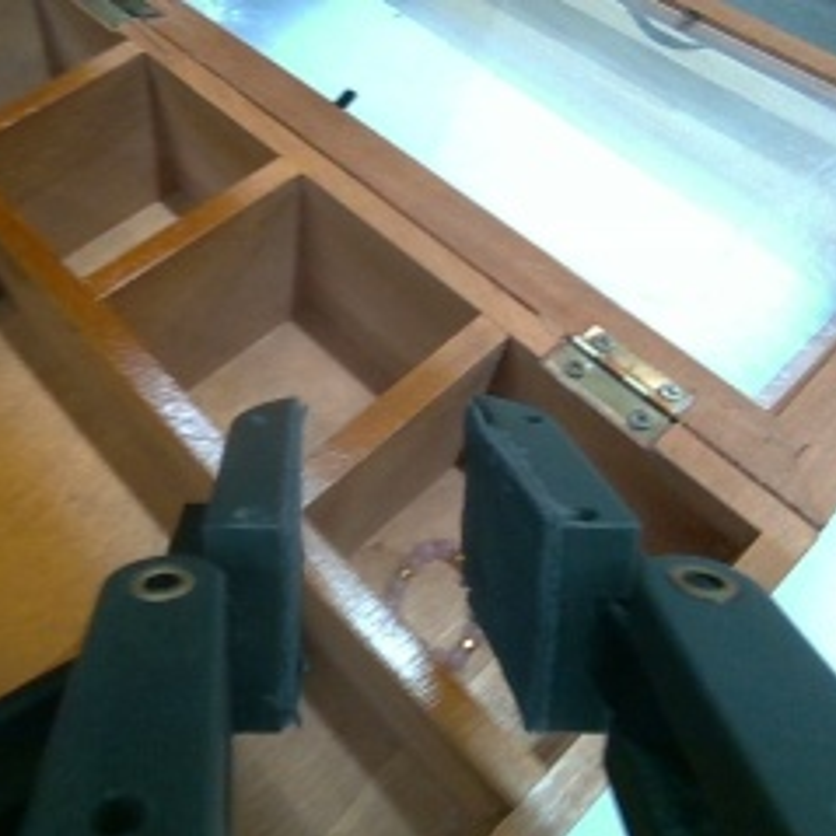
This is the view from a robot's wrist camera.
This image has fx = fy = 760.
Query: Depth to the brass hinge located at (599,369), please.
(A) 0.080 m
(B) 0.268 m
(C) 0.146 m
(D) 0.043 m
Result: C
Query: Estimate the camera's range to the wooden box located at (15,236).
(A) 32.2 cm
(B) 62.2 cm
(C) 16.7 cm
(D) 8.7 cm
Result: C
